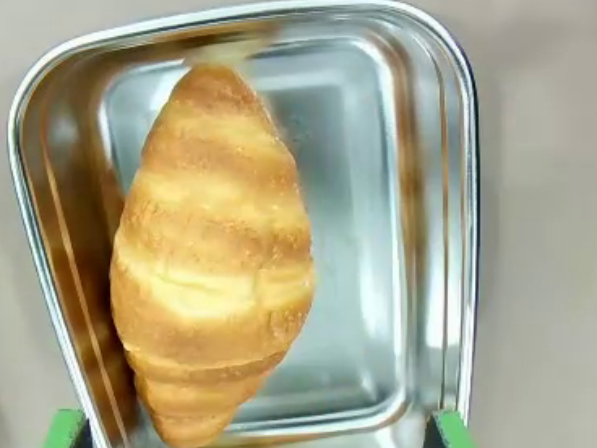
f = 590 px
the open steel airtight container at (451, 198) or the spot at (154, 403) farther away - the spot at (154, 403)
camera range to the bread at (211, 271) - 17 cm
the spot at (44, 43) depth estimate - 19 cm
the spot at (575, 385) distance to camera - 25 cm
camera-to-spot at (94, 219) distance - 19 cm
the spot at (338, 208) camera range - 22 cm
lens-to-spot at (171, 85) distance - 20 cm
